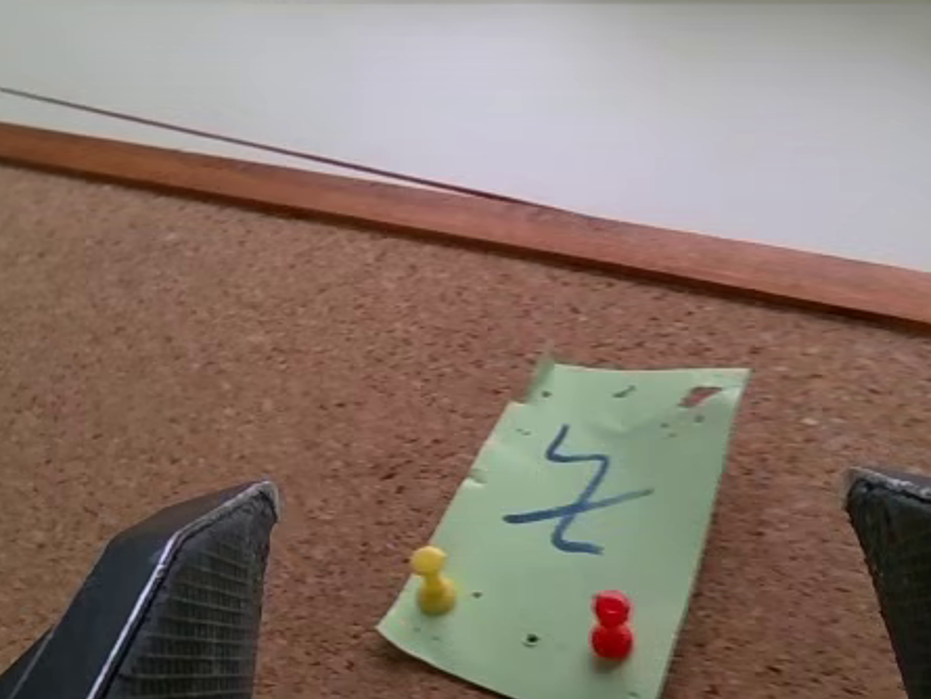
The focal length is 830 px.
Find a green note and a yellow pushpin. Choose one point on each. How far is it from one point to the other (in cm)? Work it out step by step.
Green note: at (540, 534), depth ≈ 15.7 cm
Yellow pushpin: at (438, 589), depth ≈ 14.9 cm
Gap across the image ≈ 2.1 cm
Depth gap = 15.7 - 14.9 = 0.8 cm
Straight-line distance = √(gap across the image² + depth gap²) = √(2.1² + 0.8²) = 2.2 cm
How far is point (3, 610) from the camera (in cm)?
16.1
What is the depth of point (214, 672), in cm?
7.7
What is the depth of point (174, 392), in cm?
19.4
